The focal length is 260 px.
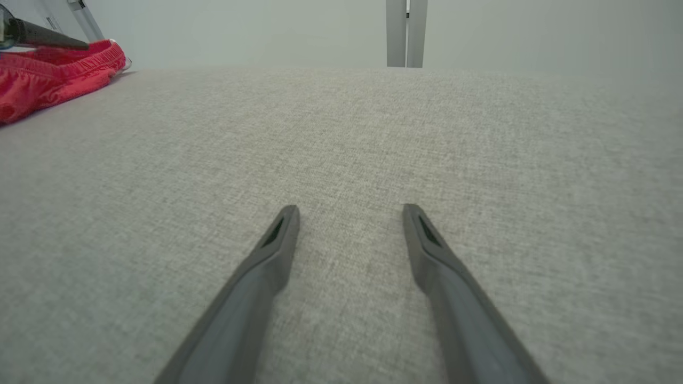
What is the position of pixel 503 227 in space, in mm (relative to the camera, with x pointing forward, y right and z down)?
(93, 57, 13)

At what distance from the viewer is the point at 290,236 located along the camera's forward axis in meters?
0.094

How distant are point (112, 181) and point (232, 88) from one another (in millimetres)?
127

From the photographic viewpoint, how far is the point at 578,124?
0.438 ft

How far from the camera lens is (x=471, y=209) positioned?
0.101 meters

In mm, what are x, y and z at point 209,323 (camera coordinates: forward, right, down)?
(61, -31, 31)

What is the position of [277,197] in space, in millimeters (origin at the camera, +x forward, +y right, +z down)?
(118, -29, 3)

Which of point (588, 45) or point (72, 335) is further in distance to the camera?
point (588, 45)

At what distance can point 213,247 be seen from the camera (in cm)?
10.1

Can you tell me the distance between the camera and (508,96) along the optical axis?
0.164m

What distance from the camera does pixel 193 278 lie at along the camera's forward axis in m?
0.093

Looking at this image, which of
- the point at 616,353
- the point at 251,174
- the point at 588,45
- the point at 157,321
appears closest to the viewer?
the point at 616,353

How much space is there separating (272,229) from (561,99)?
0.596 ft

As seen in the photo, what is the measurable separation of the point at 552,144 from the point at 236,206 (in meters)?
0.150

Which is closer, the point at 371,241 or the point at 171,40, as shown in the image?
the point at 371,241

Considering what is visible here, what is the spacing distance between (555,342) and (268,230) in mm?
90

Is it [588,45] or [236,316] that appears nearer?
[236,316]

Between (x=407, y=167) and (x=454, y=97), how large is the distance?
3.13 inches

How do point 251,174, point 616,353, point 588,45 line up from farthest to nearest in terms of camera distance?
point 588,45, point 251,174, point 616,353

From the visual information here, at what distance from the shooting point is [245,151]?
0.492 ft

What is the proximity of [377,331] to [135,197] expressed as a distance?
13.5 cm

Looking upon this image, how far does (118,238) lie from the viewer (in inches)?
4.40

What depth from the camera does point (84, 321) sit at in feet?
0.288
